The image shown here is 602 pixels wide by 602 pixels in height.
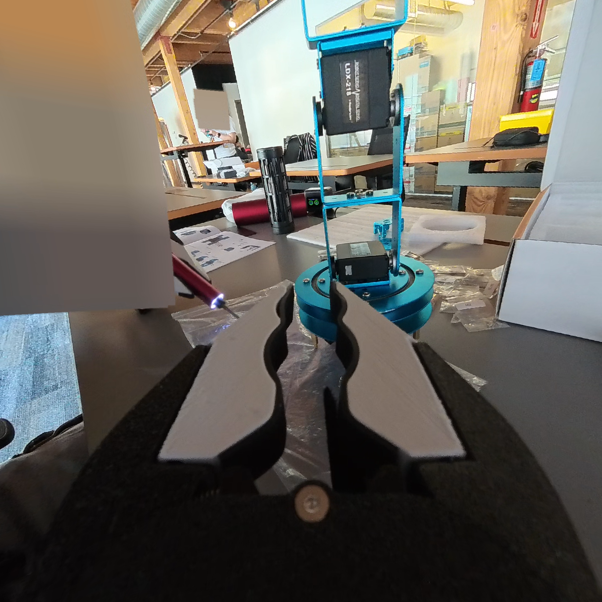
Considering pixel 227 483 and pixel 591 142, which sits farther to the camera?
pixel 591 142

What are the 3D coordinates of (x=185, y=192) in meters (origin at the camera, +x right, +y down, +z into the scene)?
(-0.660, -0.614, 1.782)

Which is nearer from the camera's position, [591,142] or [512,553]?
[512,553]

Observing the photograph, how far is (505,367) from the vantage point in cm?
24.1

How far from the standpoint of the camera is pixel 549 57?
110.15 inches

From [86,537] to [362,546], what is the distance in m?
0.047

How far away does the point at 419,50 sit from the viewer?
3.863m

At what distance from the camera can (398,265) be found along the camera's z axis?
23.4 cm

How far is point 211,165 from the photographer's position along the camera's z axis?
10.987 feet

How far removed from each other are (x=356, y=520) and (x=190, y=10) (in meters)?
6.855

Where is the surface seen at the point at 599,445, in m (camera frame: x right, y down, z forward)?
(0.188, 0.092, 0.172)

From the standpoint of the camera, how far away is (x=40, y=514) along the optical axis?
0.360m

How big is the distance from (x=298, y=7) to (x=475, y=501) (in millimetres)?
6775

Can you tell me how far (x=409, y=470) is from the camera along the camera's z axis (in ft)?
0.195

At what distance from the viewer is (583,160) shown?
38.1cm

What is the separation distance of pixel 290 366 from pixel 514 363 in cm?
19.9

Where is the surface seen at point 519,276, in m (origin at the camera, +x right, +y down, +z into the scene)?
(0.204, -0.021, 0.267)

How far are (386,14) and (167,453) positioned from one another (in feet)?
18.371

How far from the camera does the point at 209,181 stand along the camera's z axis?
3.548 m

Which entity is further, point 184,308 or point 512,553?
point 184,308

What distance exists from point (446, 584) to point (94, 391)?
347 millimetres
